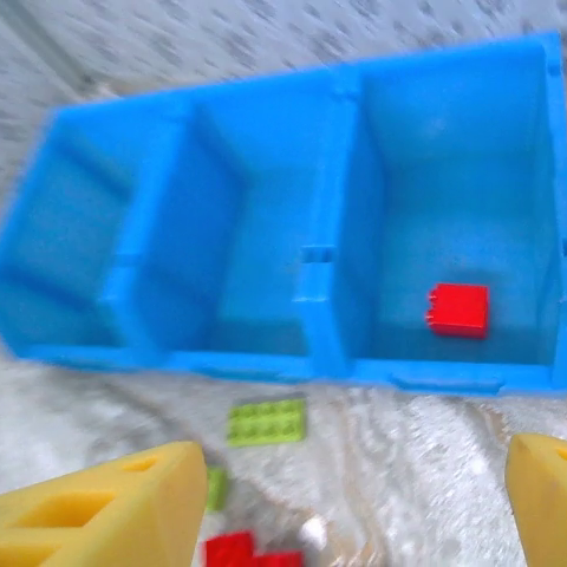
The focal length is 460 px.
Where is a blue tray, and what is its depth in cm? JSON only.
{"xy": [262, 229], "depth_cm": 45.7}
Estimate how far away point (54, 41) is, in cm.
63.5
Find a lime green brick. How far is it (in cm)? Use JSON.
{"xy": [215, 473], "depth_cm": 36.2}
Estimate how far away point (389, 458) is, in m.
0.340
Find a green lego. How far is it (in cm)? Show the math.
Position in the image: (268, 422)
Opposite edges: (228, 426), (305, 419)
Apparent span = √((305 − 228)² + (426 − 419)²) = 77 px
Real span ≈ 6.5 cm
Distance from the camera = focal length × real span ÷ apparent span = 460 × 6.5 ÷ 77 = 38.8 cm
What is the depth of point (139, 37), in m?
0.576
